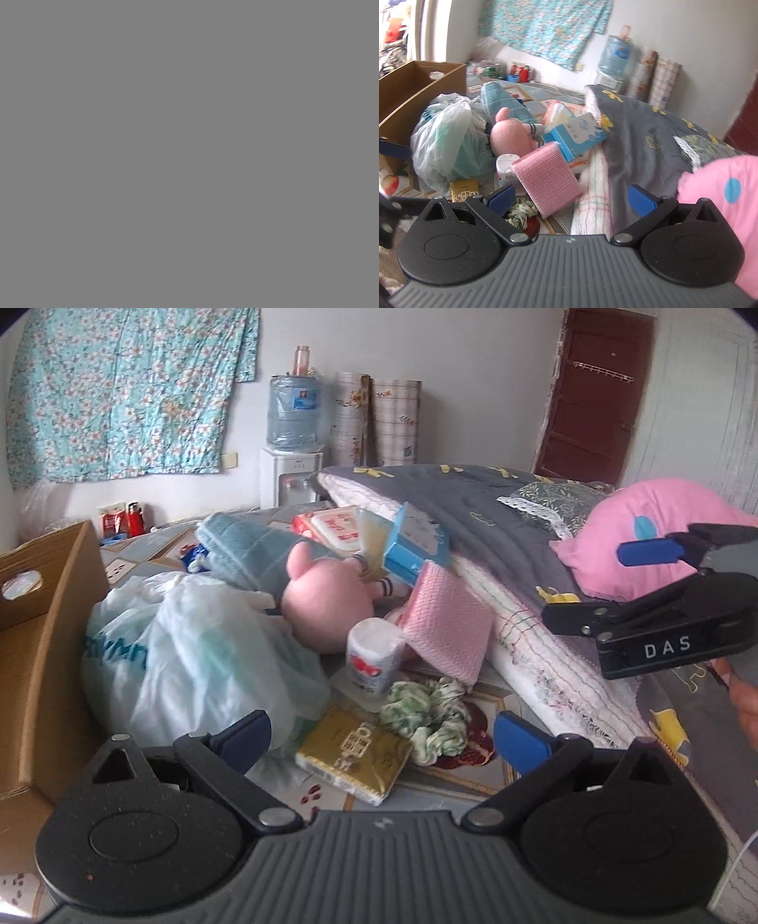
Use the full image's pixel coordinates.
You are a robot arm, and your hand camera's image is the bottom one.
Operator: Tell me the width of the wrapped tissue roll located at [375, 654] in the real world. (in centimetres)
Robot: It measures about 4.7 cm.
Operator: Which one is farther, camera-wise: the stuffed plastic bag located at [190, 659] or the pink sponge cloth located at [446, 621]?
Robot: The pink sponge cloth.
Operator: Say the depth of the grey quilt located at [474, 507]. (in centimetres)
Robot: I'd say 65.8 cm.
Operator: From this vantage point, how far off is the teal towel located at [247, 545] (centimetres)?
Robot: That's 30.3 cm.
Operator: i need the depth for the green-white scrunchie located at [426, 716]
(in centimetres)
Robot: 28.0 cm from the camera.
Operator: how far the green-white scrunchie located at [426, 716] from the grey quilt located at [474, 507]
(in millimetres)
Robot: It's about 511 mm.
